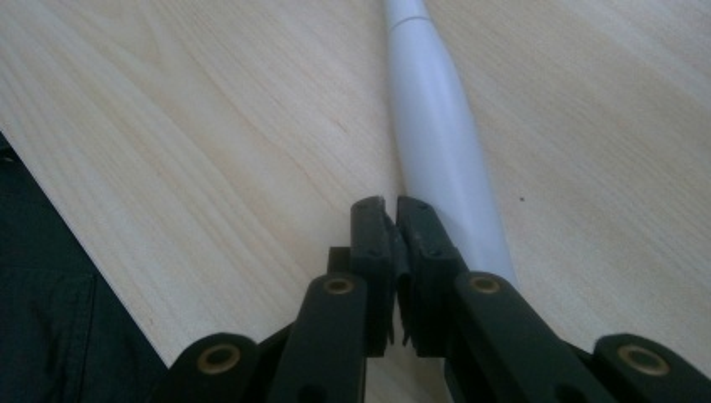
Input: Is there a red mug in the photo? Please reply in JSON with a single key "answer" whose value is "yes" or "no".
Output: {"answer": "no"}
Input: Which is further off, the spot near (436,126) or the spot at pixel (378,376)?
Output: The spot near (436,126).
Input: From the camera, how far is the spot at pixel (425,130)?
Output: Approx. 12.0 cm.
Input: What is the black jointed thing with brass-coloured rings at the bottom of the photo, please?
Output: A gripper
Input: Which object lies further away from the lens, the spot at pixel (487,145) or the spot at pixel (91,22)?
Output: The spot at pixel (91,22).
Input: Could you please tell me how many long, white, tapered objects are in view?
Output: There is one long, white, tapered object.
